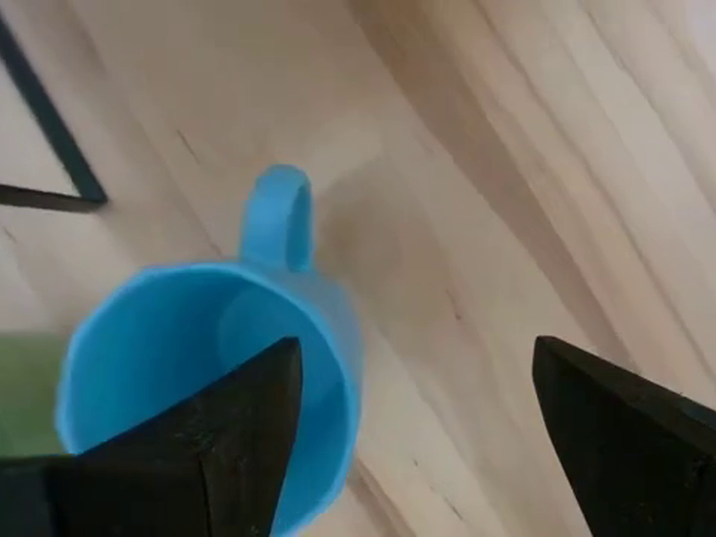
Prompt: how much further forward from the jaw tips to the blue mug near column 170, row 346
Response: about 2.9 inches

Prompt: Horizontal alignment with the blue mug near column 170, row 346 requires moving which way, left or right?
Response: left

